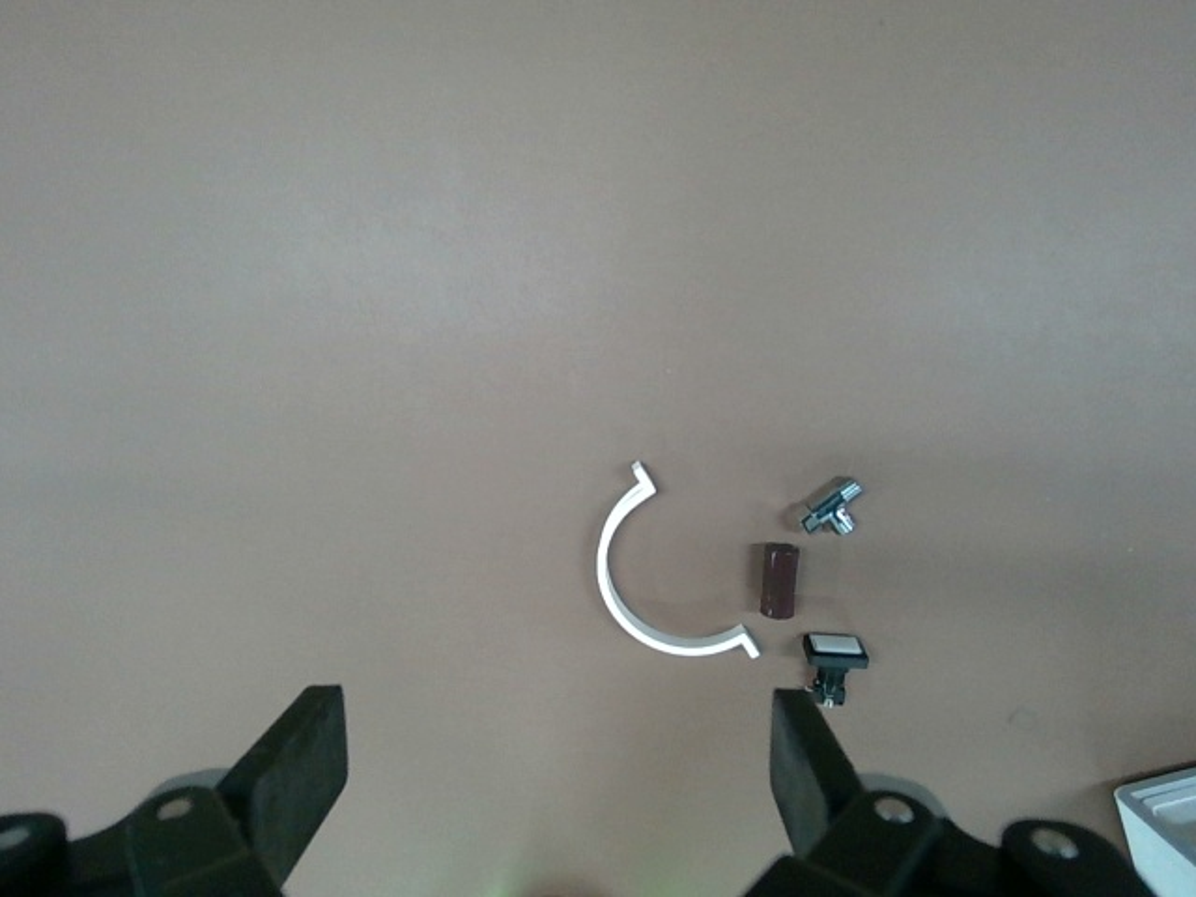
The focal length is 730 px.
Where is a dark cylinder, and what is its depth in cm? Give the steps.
Pixel: (778, 593)
Opposite edges: (776, 618), (782, 545)
Size in the image = √((782 - 776)² + (618 - 545)²) = 73 px
Physical size ≈ 6.3 cm
Depth = focal length · physical size / size in the image = 730 · 6.3 / 73 = 63.0 cm
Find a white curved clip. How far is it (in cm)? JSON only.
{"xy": [737, 636], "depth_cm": 63.2}
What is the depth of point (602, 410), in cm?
63.0
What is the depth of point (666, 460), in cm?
63.4
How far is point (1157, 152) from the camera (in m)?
0.572
